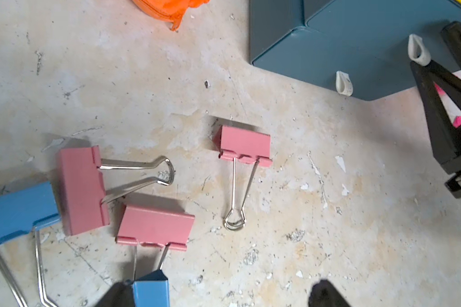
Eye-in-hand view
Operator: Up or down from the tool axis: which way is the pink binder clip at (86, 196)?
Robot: down
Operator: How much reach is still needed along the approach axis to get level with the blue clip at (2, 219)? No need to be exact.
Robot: roughly 68 mm
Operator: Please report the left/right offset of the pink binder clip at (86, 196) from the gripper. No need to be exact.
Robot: left: 91 mm
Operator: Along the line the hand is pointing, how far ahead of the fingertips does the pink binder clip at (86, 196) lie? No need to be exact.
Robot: roughly 92 mm
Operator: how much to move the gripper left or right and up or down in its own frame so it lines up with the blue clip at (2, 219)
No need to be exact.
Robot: left: 128 mm, then down: 34 mm
